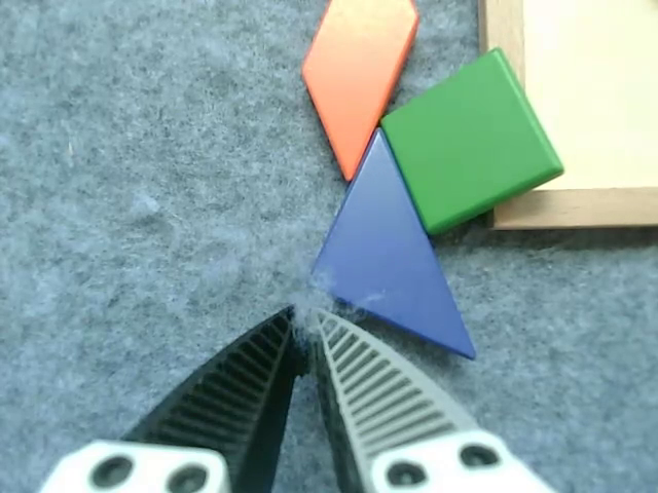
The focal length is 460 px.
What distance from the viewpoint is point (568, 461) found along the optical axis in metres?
0.125

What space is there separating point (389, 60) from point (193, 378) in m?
0.094

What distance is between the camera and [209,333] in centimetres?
13.4

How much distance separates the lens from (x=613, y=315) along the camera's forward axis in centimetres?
12.6

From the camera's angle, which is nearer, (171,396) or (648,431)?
(171,396)

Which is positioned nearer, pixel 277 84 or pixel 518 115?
pixel 518 115

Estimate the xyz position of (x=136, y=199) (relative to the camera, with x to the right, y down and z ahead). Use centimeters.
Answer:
(-5.7, -1.4, 13.8)

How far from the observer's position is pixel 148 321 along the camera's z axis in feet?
0.444

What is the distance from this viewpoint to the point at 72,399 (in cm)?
13.6

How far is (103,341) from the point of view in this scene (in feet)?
0.446

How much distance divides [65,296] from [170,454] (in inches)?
3.34

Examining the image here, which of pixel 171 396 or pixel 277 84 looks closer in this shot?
pixel 171 396

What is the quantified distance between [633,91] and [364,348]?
101mm

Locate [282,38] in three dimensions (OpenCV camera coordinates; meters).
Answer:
(-0.014, -0.061, 0.137)

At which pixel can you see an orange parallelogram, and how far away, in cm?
(359,70), 12.6 cm

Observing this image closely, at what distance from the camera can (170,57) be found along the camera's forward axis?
0.138 meters

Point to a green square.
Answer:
(471, 142)

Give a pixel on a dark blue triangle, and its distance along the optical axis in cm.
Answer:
(391, 258), 12.0 cm

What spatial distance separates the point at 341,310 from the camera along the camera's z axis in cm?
12.5

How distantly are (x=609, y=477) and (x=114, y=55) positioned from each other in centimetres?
18.3
